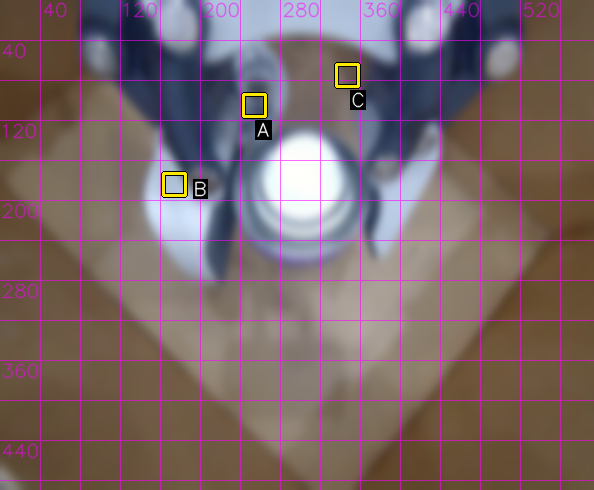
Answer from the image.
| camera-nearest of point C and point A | Point A |
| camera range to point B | 9 centimetres |
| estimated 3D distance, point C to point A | 9 centimetres |
